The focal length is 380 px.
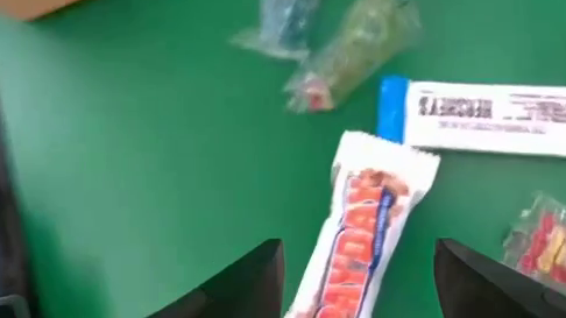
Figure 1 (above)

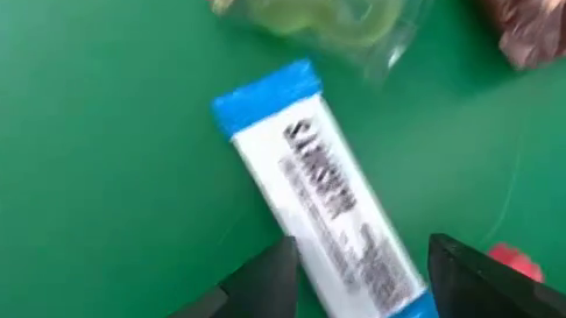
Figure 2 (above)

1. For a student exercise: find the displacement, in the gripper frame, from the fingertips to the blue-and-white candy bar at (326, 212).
1.0 cm to the left, 1.1 cm up, 0.8 cm forward.
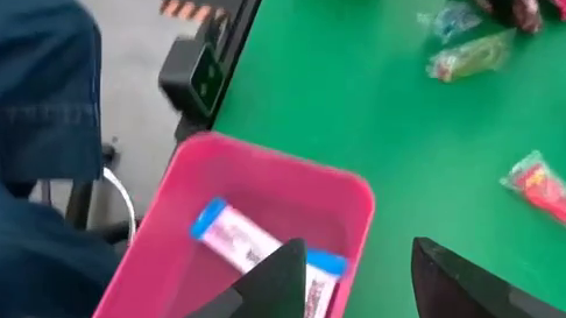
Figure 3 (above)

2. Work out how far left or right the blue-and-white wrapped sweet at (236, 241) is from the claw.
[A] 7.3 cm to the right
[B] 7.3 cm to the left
B
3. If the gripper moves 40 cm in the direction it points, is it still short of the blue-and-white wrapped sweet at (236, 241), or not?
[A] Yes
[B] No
B
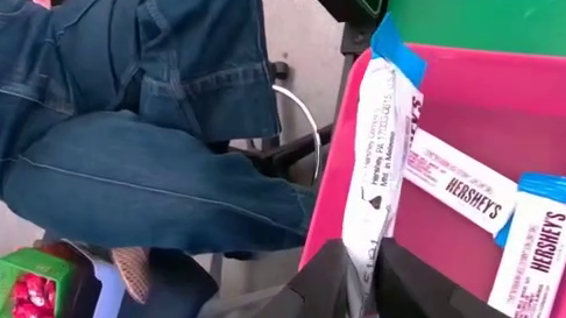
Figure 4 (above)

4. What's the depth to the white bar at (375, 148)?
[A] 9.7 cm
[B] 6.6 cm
A
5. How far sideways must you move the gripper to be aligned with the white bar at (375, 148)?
0.3 cm to the right.
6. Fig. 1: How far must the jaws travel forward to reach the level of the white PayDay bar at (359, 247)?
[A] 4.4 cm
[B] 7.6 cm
A
